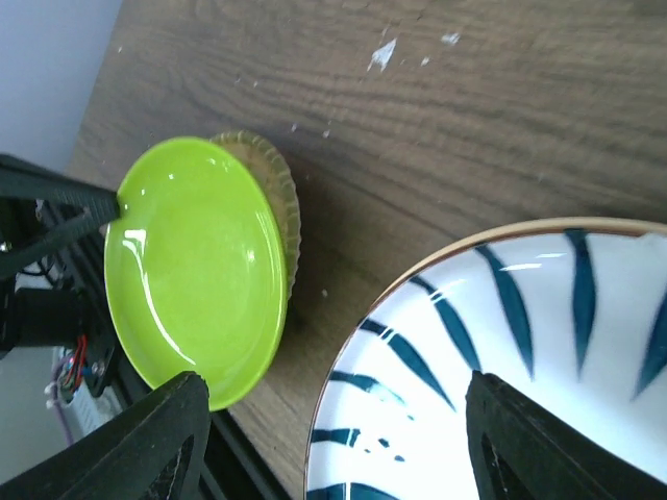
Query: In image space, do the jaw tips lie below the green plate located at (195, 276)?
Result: yes
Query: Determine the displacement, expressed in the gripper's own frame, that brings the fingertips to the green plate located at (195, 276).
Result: left: 0.085 m, then down: 0.046 m, then forward: 0.140 m
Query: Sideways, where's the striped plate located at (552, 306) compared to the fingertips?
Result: right: 0.076 m
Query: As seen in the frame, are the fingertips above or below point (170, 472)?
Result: above
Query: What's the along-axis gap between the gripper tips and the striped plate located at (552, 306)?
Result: 0.051 m
